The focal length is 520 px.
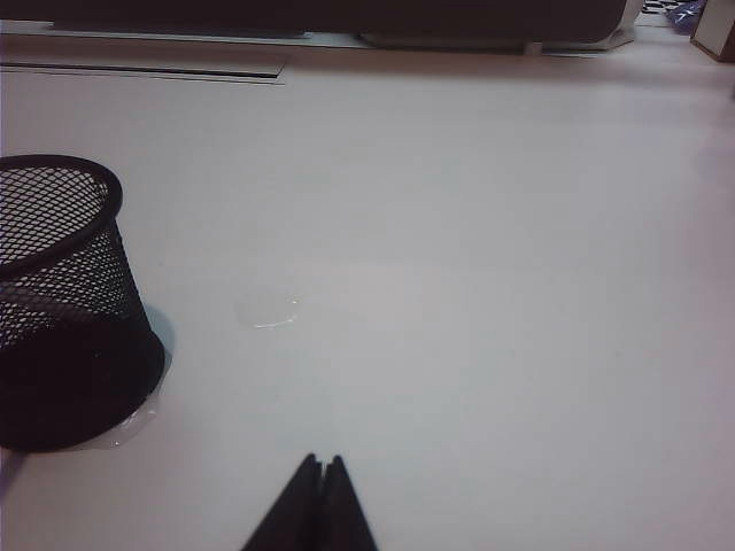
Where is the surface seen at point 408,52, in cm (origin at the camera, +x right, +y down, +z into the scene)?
(4.7, -30.4, 71.8)

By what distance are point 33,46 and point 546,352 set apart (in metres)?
0.765

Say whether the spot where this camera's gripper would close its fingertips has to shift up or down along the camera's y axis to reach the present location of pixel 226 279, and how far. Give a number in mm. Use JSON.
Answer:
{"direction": "up", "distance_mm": 34}

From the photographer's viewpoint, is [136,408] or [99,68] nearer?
[136,408]

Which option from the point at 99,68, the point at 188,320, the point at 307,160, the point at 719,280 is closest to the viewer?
the point at 188,320

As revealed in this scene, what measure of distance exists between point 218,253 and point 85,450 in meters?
0.150

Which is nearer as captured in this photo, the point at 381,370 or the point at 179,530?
the point at 179,530

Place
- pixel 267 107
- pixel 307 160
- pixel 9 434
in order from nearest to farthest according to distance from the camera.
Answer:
pixel 9 434 → pixel 307 160 → pixel 267 107

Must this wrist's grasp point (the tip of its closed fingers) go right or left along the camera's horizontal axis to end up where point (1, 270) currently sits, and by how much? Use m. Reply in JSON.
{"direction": "left", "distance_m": 0.114}

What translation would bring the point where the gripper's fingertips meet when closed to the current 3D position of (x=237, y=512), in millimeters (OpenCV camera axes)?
(-46, 58, 114)

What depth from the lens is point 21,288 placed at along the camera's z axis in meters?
0.188

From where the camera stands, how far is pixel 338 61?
677 mm

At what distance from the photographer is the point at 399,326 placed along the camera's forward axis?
0.970 feet

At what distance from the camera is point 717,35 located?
0.735 metres

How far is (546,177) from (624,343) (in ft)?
0.639

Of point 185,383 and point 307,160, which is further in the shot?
point 307,160

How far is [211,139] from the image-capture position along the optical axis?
48.3 centimetres

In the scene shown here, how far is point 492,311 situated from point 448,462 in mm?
105

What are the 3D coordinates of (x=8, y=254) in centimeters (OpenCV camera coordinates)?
(-16.1, -0.9, 23.1)

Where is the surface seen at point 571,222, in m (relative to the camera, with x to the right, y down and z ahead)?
(0.146, -0.038, 0.387)

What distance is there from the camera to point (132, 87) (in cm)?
58.2

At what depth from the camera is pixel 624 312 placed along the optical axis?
31.0 cm

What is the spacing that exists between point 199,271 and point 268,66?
1.354 ft

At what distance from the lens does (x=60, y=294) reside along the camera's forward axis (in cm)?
20.2

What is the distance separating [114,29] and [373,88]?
16.46 inches

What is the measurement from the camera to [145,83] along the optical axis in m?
0.593

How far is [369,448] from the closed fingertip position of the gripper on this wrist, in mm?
144
